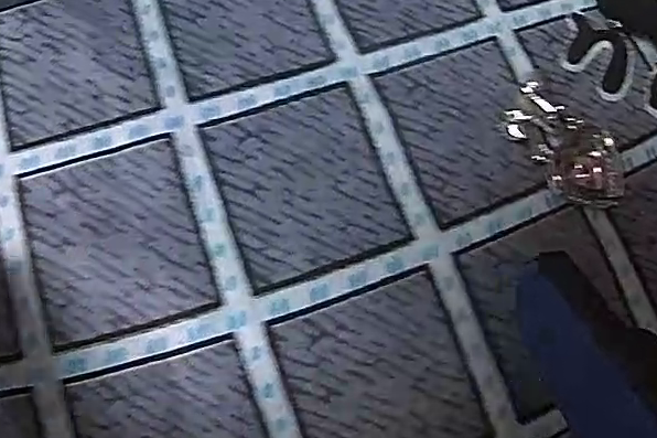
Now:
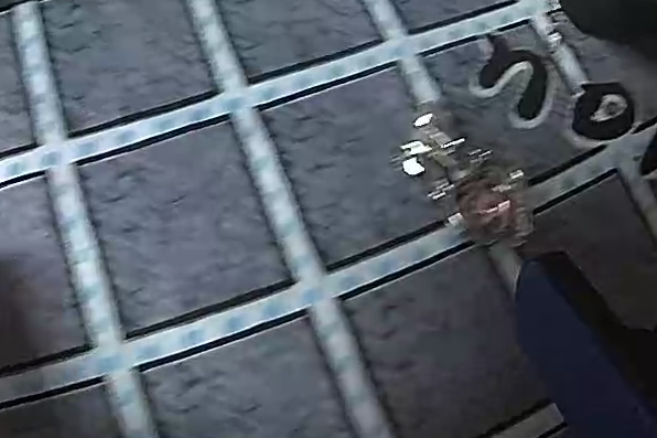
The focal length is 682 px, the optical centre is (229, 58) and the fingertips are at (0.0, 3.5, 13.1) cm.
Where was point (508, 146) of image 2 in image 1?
[596, 117]
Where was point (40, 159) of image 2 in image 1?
[162, 122]
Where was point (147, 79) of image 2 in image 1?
[264, 48]
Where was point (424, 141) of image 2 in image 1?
[524, 109]
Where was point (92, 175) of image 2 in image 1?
[215, 138]
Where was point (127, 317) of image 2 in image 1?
[255, 274]
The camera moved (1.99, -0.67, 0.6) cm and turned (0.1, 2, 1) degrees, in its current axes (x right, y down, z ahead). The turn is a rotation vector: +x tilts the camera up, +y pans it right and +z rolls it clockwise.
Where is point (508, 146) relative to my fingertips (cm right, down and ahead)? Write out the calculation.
Same point in image 1: (596, 117)
Lens distortion: too large to triangulate
Estimated depth: about 13.8 cm
Right of the camera: about 6.0 cm
Down from the camera: about 1.9 cm
Offset = (right, down, depth) - fingertips = (6.0, 1.9, 13.8) - (0.0, 3.5, 13.1) = (6.0, -1.6, 0.7) cm
Would the fingertips close on that exact spot? no
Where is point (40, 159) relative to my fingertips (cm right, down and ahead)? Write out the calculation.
Same point in image 1: (162, 122)
Lens distortion: small
With the camera's turn undone = (162, 122) rotated by (-0.1, -2, -1) degrees = (139, 125)
Parallax in x = 139 - 40 = 99 px
Pixels from centre = 139 - 229 = -90 px
Depth = (focal length * move right - pixels from centre * move ahead) / parallax = (682 * 1.99 - (-90) * 0.6) / 99 = (1357.18 - (-54)) / 99 = 1411.18 / 99 = 14.3 cm
Right of the camera: about -4.1 cm
Down from the camera: about 2.2 cm
Offset = (right, down, depth) - fingertips = (-4.1, 2.2, 14.3) - (0.0, 3.5, 13.1) = (-4.1, -1.3, 1.2) cm
Would the fingertips close on that exact spot? maybe
